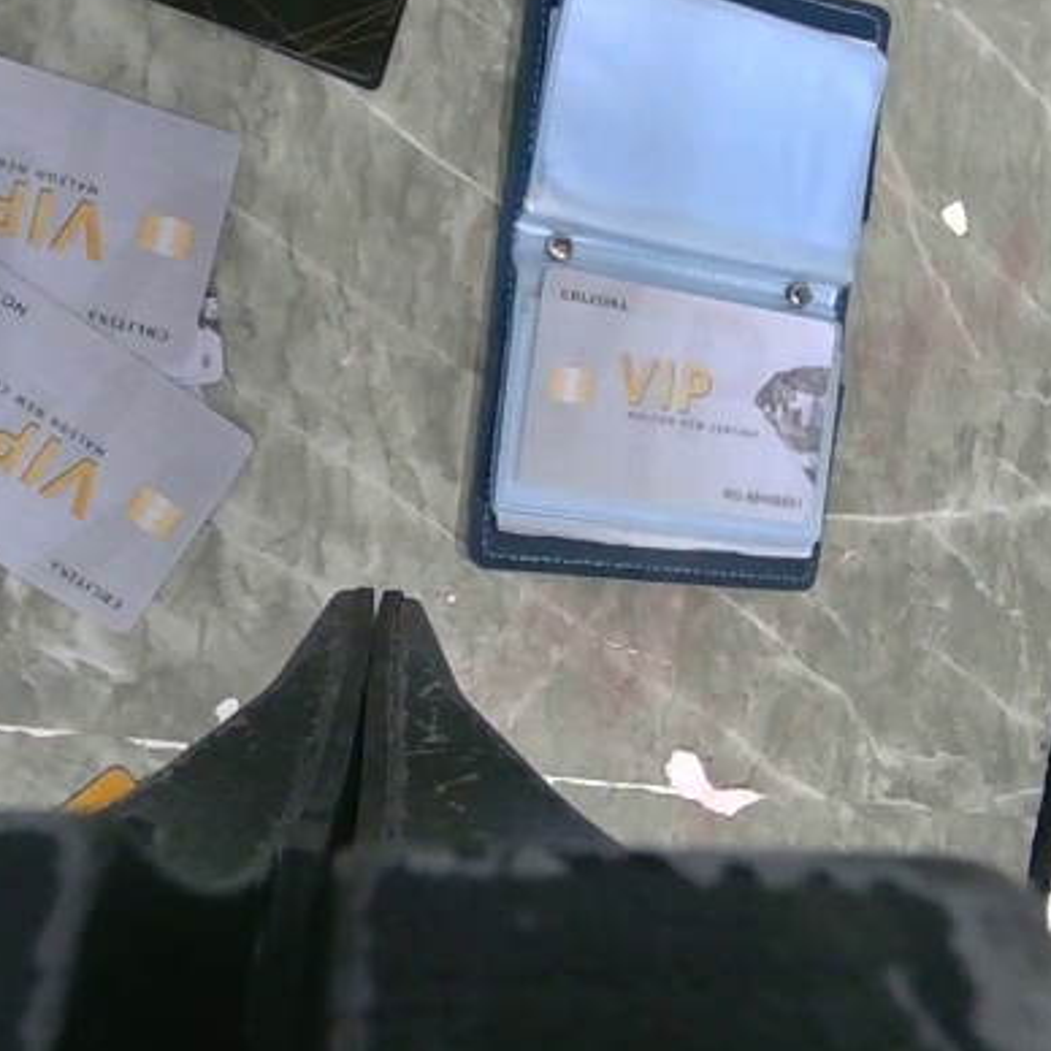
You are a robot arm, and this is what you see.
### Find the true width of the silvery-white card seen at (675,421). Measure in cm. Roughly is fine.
6 cm

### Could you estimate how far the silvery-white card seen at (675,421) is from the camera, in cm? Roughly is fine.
30 cm

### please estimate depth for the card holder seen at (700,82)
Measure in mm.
291 mm

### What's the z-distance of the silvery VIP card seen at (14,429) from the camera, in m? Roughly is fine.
0.25 m

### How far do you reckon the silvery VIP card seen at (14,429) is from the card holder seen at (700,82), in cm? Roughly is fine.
18 cm

